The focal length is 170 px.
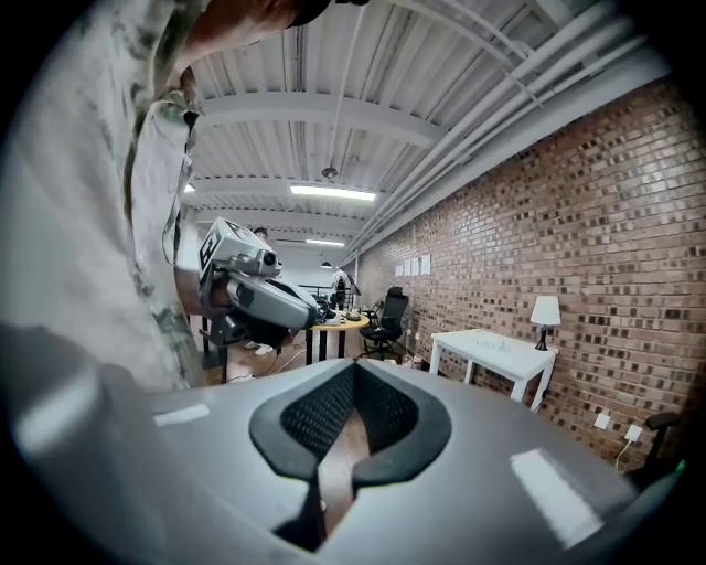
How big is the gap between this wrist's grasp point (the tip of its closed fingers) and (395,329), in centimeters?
239.6

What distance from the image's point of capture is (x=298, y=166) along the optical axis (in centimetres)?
227.3

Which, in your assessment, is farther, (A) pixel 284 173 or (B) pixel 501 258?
(A) pixel 284 173

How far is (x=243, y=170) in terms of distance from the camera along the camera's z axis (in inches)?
87.77

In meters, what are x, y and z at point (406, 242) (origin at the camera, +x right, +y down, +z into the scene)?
(0.937, -0.673, 2.948)

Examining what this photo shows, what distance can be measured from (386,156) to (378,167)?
276 mm

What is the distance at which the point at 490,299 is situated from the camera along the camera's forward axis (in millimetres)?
1288

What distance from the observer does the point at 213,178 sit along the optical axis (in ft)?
7.49

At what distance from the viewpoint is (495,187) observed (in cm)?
119.6

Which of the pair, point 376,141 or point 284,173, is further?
point 284,173

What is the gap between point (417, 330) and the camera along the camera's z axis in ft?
7.93

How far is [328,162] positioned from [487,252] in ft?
7.95

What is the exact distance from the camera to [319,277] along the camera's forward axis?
5.03 m

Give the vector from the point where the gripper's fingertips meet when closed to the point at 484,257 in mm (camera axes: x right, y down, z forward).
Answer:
(1264, -259, 1269)

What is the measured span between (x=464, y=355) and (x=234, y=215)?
5336 mm

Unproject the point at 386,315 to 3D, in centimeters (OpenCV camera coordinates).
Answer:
(49.4, 57.4, 257.5)

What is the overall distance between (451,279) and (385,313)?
1.17 meters

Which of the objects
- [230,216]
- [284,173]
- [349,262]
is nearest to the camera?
[284,173]

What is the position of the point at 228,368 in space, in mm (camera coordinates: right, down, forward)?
(-1535, 1083, 1591)

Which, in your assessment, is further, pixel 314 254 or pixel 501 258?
pixel 314 254

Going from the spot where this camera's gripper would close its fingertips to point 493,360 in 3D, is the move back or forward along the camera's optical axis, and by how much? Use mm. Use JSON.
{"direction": "forward", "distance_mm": 601}

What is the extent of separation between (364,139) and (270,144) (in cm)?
126.5

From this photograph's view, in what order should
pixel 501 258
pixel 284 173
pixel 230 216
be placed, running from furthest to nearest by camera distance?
pixel 230 216
pixel 284 173
pixel 501 258

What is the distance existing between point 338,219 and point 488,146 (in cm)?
365.1

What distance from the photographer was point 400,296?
247.4cm

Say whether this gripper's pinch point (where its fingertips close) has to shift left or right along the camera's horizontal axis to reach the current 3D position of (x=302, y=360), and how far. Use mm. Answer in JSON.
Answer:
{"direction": "left", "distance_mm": 731}

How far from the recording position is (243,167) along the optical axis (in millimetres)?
2153
